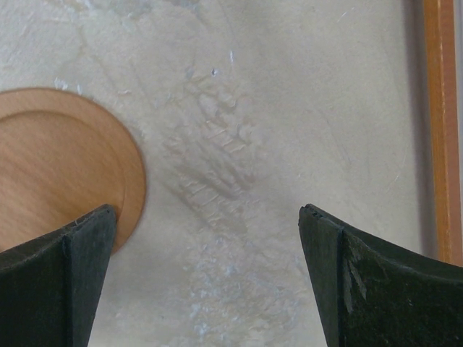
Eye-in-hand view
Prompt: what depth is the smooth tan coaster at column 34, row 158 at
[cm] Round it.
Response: 14 cm

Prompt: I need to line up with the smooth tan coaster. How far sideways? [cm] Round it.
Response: 8 cm to the left

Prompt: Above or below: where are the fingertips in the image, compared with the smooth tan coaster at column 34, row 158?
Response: below

